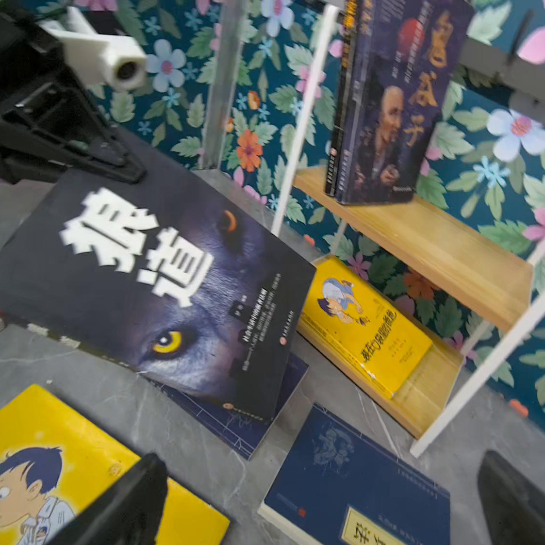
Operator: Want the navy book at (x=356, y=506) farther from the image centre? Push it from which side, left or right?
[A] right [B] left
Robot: B
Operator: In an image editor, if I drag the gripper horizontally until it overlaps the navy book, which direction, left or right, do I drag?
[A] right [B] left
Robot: A
